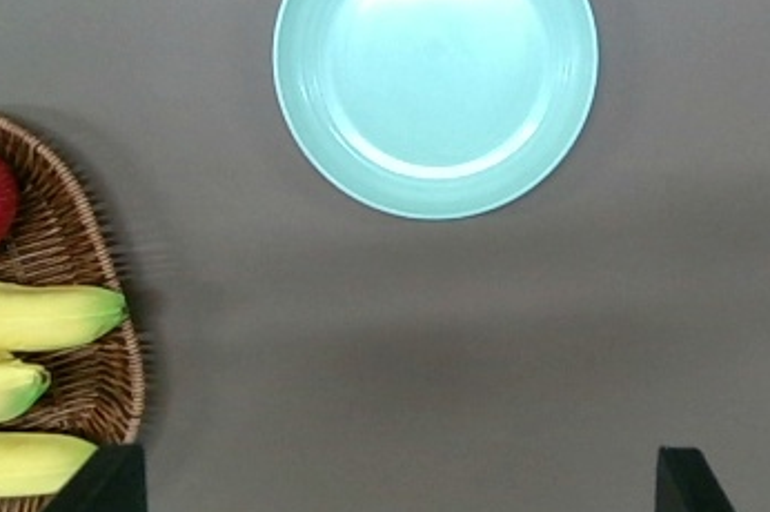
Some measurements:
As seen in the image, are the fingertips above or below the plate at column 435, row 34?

In the image, the fingertips are below the plate at column 435, row 34.

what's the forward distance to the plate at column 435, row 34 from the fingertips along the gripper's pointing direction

38.7 cm more.

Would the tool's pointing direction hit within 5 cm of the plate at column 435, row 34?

no

